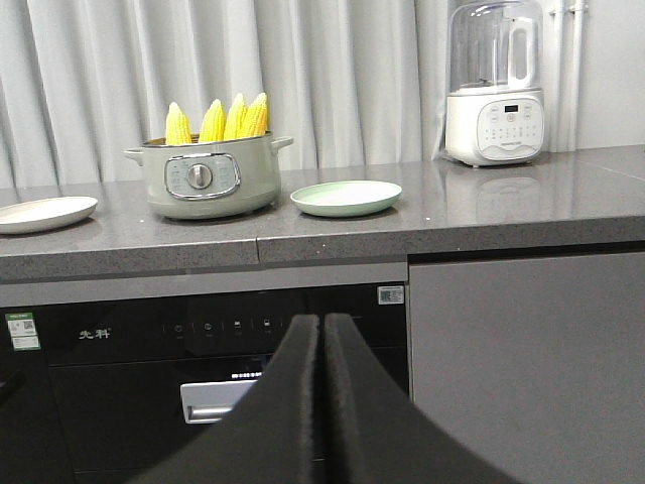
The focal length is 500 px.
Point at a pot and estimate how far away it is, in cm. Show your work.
Location: (220, 178)
Edges: (208, 142), (212, 217)
Apparent size = √((212 - 208)² + (217 - 142)²) = 75 px
Physical size ≈ 12.3 cm
Distance from the camera = focal length · physical size / apparent size = 500 · 12.3 / 75 = 82.0 cm
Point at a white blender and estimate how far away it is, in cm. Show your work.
Location: (496, 105)
Edges: (449, 83), (539, 83)
Apparent size = 539 - 449 = 90 px
Physical size ≈ 21.7 cm
Distance from the camera = focal length · physical size / apparent size = 500 · 21.7 / 90 = 120.6 cm
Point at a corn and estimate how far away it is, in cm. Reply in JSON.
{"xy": [177, 125], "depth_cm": 94.9}
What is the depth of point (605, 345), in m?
0.79
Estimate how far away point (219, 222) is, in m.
0.85
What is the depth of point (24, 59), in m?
1.31
